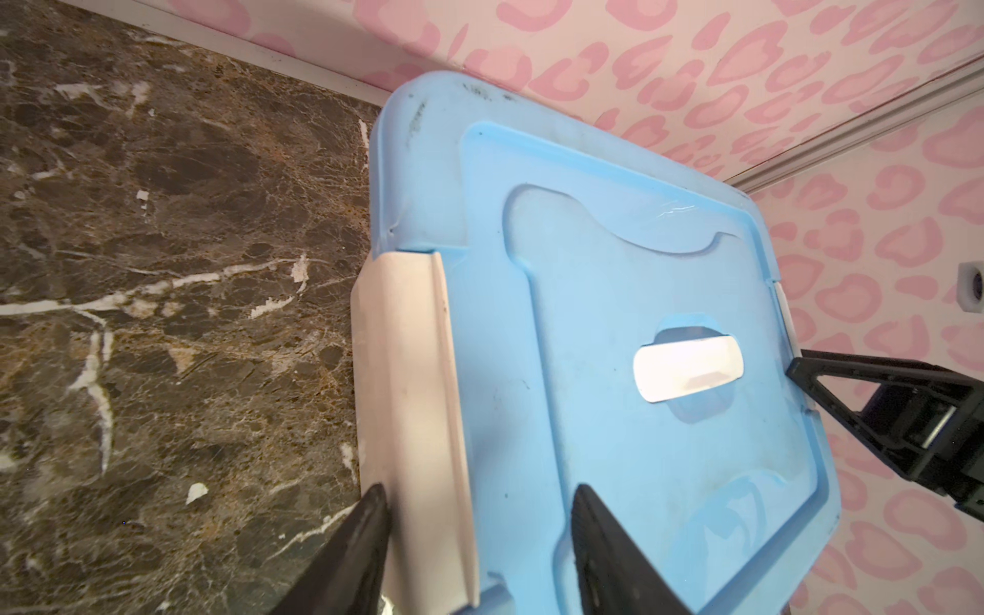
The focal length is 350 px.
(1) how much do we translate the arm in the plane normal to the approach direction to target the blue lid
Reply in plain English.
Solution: 5.7 cm to the right and 3.8 cm up, roughly.
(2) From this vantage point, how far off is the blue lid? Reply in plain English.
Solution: Depth: 15.8 cm.
